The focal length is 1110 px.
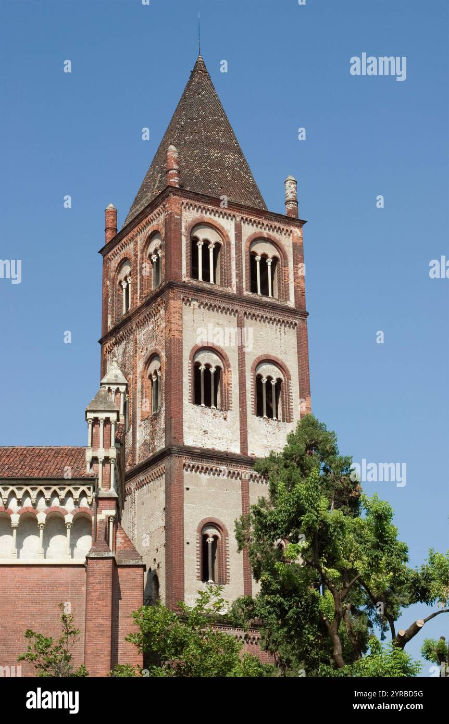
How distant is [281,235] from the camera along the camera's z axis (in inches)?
1999

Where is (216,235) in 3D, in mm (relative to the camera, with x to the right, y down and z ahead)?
(-355, -5556, 48812)

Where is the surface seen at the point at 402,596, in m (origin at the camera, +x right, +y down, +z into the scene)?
(4.57, 6.02, 28.48)

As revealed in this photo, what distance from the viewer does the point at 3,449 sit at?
33094 mm

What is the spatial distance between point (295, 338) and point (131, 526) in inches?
433

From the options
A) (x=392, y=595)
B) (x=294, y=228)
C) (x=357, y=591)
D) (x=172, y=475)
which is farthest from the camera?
(x=294, y=228)

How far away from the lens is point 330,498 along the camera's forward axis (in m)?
39.5

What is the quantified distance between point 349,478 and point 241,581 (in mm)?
6057

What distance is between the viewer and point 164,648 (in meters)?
30.2

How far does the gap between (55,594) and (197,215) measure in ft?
76.0

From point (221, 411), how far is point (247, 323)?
4524 mm

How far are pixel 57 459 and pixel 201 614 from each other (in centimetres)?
627

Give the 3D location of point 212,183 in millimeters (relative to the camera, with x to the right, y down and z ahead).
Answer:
(-554, -8101, 50250)

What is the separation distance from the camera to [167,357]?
45.1 metres

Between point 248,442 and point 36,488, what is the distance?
16425 mm

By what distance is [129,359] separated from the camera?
1919 inches

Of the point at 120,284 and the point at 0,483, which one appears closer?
the point at 0,483

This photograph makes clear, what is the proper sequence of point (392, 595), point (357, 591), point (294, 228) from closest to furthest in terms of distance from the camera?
point (392, 595), point (357, 591), point (294, 228)

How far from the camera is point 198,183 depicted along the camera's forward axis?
4991cm

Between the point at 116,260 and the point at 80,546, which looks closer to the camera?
the point at 80,546

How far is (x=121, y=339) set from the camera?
1975 inches

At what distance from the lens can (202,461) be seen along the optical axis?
4362 cm

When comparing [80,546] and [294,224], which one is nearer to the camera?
[80,546]
